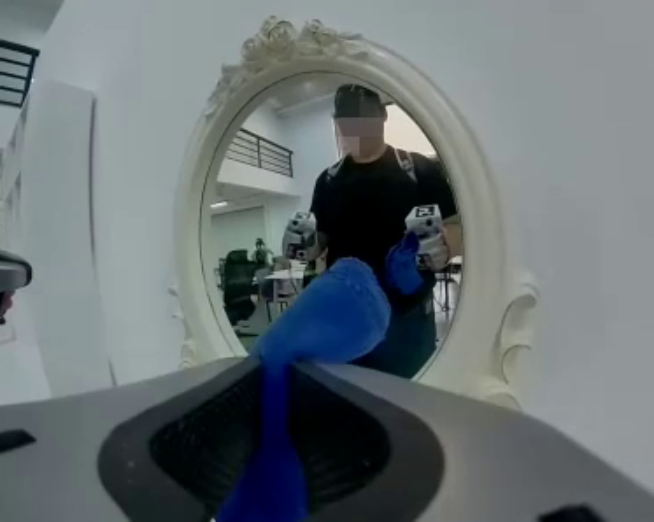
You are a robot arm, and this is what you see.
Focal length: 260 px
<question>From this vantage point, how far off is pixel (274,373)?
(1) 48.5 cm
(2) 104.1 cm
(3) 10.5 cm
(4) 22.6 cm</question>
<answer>3</answer>
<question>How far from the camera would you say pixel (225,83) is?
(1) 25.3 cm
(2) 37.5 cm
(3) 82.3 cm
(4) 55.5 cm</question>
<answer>2</answer>
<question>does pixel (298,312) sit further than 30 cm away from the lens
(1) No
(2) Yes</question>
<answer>1</answer>
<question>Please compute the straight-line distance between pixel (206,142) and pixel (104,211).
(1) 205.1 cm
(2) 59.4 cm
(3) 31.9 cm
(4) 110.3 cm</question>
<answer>2</answer>
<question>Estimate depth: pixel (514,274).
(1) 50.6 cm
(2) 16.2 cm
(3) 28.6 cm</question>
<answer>3</answer>
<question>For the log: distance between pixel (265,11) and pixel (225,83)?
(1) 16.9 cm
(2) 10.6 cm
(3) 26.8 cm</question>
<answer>1</answer>
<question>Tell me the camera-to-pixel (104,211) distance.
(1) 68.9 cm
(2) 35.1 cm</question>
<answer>1</answer>
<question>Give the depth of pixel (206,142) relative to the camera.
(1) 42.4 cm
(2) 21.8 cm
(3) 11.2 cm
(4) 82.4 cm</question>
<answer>1</answer>
